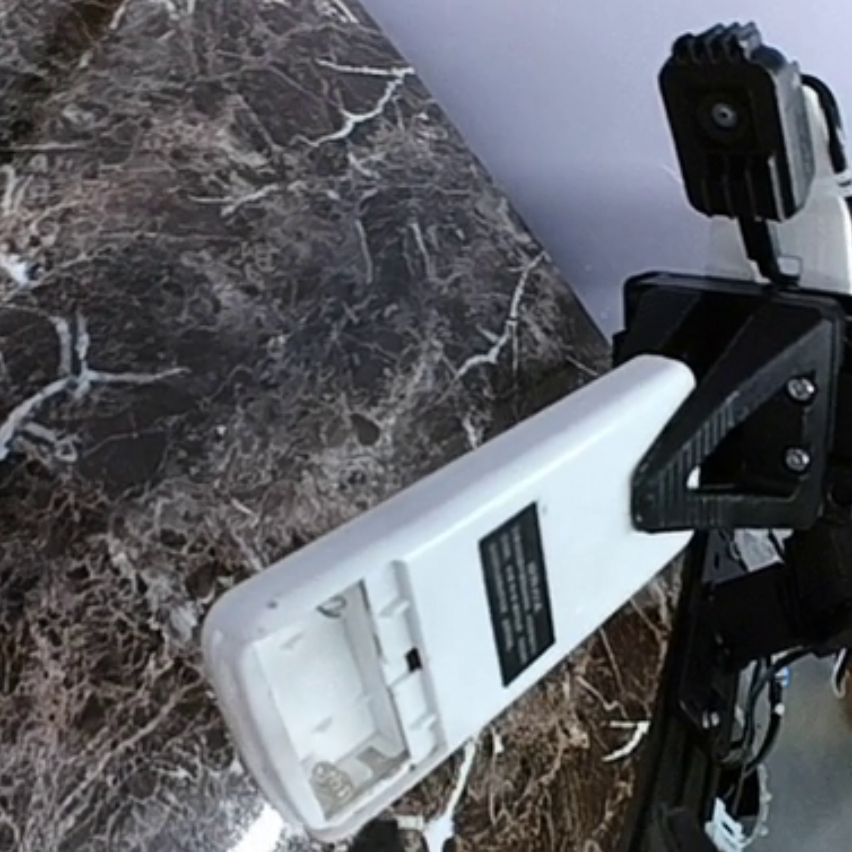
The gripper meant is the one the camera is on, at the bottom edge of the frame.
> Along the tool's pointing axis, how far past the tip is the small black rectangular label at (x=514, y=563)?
That'd be 6.1 centimetres.
